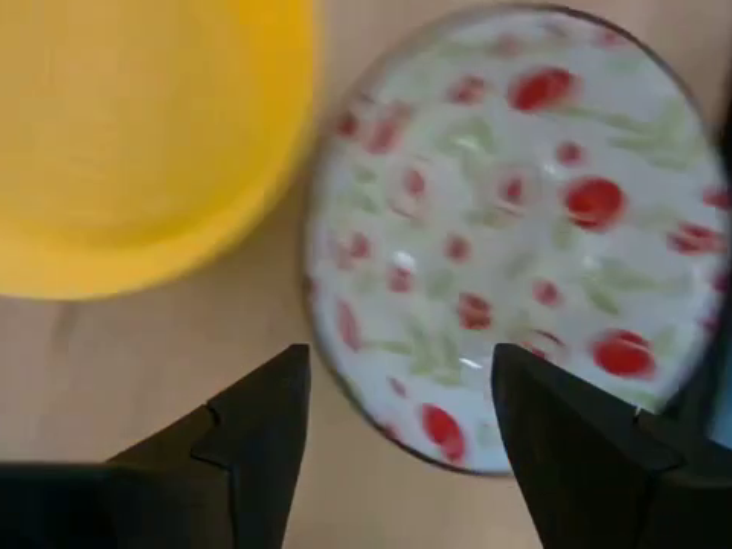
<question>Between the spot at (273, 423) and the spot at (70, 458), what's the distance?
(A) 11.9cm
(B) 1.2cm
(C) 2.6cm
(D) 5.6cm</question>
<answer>A</answer>
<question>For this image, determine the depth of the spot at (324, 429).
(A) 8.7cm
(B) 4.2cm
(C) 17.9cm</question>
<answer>C</answer>
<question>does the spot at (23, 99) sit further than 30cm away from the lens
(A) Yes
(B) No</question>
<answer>B</answer>
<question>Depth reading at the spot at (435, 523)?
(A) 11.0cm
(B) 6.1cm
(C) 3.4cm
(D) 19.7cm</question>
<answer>D</answer>
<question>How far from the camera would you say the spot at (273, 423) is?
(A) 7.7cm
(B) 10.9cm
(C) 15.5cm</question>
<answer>A</answer>
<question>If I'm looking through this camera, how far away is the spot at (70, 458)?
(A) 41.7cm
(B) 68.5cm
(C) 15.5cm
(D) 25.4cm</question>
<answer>C</answer>
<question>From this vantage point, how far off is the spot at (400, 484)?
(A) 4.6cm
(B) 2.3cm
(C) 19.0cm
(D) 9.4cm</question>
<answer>C</answer>
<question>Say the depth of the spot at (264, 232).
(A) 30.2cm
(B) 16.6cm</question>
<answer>B</answer>
